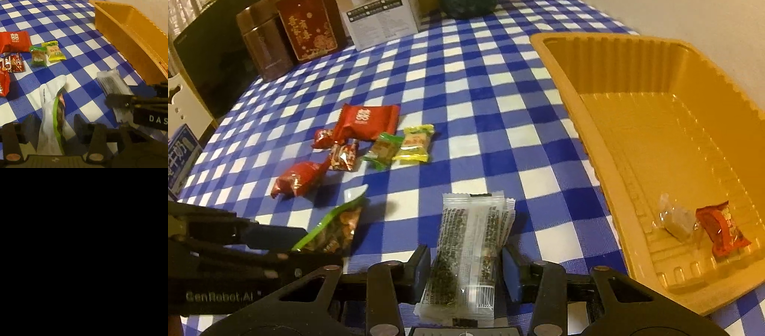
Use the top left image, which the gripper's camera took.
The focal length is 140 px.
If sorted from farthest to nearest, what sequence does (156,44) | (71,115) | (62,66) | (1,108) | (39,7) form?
(156,44) → (39,7) → (62,66) → (71,115) → (1,108)

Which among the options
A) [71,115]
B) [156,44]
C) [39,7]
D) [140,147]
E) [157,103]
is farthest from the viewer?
[156,44]

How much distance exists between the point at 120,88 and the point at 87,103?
2.19 inches

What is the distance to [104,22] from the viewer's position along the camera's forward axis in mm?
297

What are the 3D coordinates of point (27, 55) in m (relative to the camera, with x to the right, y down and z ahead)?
(-0.093, -0.047, 0.218)

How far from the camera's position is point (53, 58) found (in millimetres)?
227

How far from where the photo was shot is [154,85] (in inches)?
7.88

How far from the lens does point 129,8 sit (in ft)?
1.29

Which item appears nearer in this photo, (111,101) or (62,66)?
(111,101)

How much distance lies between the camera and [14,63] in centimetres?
19.1

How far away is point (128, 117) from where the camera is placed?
19.6cm

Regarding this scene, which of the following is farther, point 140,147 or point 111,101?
point 111,101

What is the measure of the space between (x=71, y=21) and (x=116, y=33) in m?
0.12

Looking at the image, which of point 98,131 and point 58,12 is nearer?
point 98,131

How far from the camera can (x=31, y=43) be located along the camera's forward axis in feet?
0.76

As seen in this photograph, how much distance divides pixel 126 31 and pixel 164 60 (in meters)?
0.21

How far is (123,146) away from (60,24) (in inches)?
11.69

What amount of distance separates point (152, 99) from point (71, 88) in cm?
11.9

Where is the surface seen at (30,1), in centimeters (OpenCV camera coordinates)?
(-14.2, -23.5, 33.1)

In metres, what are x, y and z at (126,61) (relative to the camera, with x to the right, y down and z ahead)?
(0.093, -0.047, 0.300)

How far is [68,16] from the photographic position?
336mm

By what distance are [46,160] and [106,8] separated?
36.3cm

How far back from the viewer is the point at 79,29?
31.4cm
